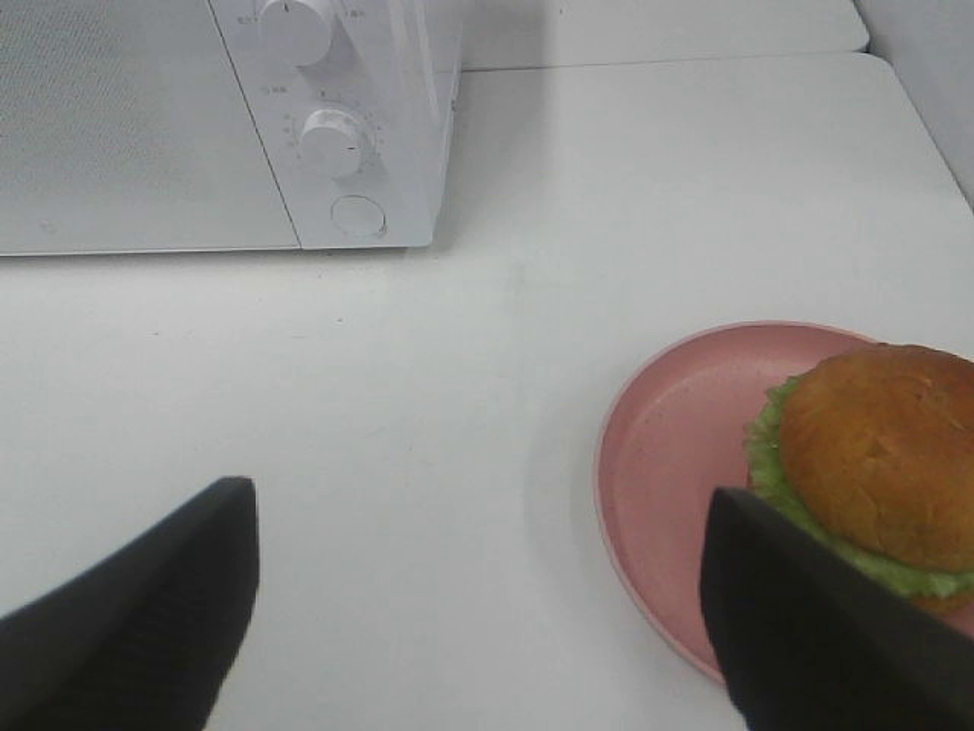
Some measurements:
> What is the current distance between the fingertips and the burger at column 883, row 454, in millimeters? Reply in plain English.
From the end effector fingertips to the burger at column 883, row 454 it is 229 mm.
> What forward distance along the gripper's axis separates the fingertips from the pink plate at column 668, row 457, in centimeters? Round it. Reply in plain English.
Depth-wise, along the approach, the pink plate at column 668, row 457 lies in front of the fingers by 26 cm.
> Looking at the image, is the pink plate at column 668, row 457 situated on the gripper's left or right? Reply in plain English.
Measured against the claw, the pink plate at column 668, row 457 lies right.
